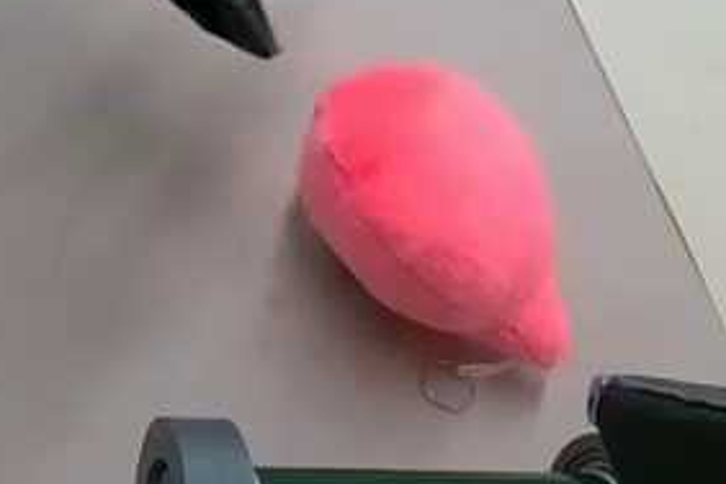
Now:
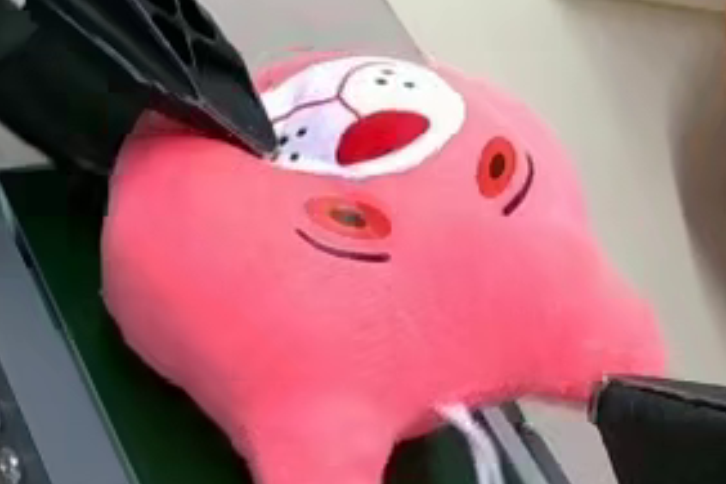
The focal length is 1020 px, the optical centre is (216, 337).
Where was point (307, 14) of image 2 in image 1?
[615, 286]
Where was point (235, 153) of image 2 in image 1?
out of view
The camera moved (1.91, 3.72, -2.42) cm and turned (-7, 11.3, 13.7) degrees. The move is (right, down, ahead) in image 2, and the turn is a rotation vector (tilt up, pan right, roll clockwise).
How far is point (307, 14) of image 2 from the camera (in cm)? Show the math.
Same point in image 1: (615, 286)
Lens distortion: small
Without the rotation = (615, 286) rotated by (7, -11.3, -13.7) degrees = (367, 100)
Shift in y = 100 - 14 = 86 px
Pixels from centre = 100 - 337 = -237 px
Depth = (focal length × move down - pixels from centre × move ahead) / shift = (1020 × 3.72 - (-237) × (-2.42)) / 86 = (3794.4 - 573.54) / 86 = 3220.86 / 86 = 37.5 cm
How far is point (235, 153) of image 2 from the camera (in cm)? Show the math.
Same point in image 1: out of view, so can't triangulate
Estimated depth ≈ 18.6 cm
